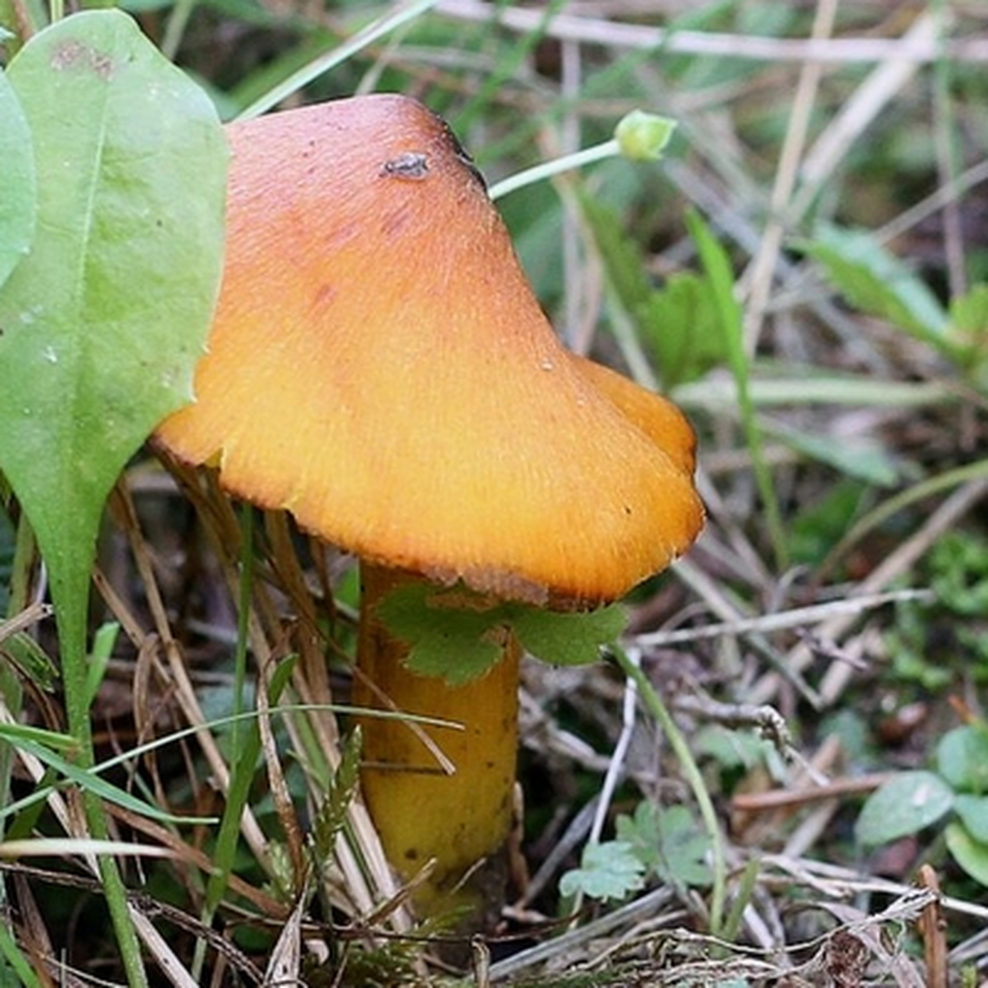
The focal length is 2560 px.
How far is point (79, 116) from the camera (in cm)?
19.7
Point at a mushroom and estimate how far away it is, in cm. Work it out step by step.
Position in the image: (426, 443)
Edges: (330, 104), (492, 900)
Size in pixels = √((492 - 330)² + (900 - 104)²) = 812 px
Actual size ≈ 6.3 cm
Depth = focal length × actual size / size in pixels = 2560 × 6.3 / 812 = 19.9 cm
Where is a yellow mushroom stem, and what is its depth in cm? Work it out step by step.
Position in the image: (438, 765)
Edges: (387, 568), (473, 922)
Size in pixels = √((473 - 387)² + (922 - 568)²) = 364 px
Actual size ≈ 3.2 cm
Depth = focal length × actual size / size in pixels = 2560 × 3.2 / 364 = 22.5 cm
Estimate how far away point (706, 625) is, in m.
0.271
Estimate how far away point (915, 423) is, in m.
0.302
